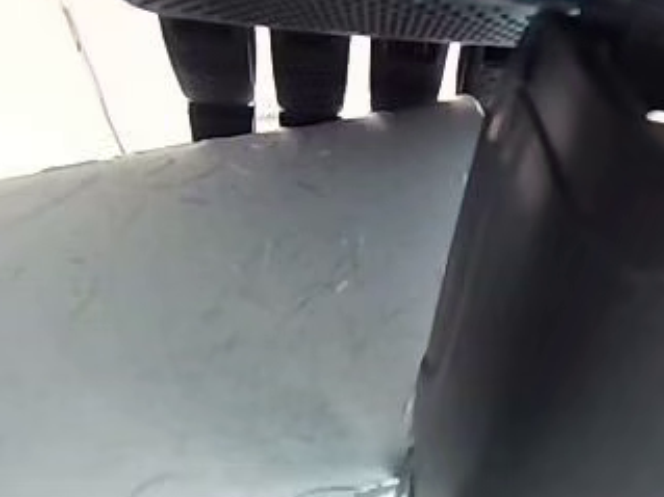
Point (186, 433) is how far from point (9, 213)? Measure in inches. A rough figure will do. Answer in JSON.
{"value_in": 2}

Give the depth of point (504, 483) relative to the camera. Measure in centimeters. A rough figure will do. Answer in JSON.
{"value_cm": 6}

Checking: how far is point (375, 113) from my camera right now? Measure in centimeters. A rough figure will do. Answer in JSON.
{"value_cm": 11}

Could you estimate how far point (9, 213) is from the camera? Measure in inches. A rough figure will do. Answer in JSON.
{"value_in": 4}

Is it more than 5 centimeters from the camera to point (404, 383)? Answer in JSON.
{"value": true}

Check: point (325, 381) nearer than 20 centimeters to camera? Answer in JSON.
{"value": true}

